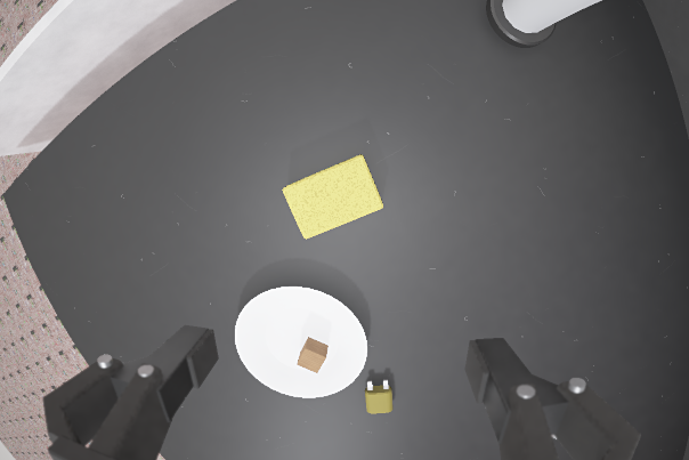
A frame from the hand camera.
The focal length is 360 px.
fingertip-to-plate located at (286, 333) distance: 379 mm
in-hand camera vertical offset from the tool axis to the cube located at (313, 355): down by 199 mm
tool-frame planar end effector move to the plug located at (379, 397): right by 20 mm, down by 282 mm
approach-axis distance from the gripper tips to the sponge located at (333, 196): 290 mm
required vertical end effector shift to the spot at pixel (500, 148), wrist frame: up by 55 mm
